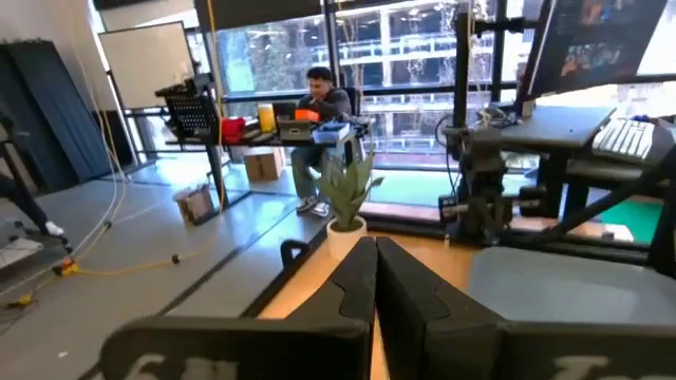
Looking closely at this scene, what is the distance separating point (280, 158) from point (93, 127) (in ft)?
8.308

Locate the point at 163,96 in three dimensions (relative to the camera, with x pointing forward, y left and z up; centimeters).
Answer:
(257.0, 134.6, 73.2)

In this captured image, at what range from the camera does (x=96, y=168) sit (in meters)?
4.243

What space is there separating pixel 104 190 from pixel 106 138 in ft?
2.129

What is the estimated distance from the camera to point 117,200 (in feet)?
12.357

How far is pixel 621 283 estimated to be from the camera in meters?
0.658

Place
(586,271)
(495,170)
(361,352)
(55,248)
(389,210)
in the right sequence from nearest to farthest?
(361,352)
(495,170)
(586,271)
(389,210)
(55,248)

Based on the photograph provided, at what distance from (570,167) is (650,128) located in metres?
0.364

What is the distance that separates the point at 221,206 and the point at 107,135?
82.41 inches

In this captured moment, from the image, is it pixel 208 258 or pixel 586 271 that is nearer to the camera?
pixel 586 271

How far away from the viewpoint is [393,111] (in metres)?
3.184

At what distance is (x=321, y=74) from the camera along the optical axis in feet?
9.281

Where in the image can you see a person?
(316, 106)

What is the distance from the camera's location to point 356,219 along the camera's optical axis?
82.5 cm

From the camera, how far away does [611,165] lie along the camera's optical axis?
3.382 feet

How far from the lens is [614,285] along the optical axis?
65.4 cm

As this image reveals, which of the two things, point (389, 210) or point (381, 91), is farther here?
point (381, 91)

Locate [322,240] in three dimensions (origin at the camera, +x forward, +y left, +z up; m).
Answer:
(0.928, 0.050, -0.127)
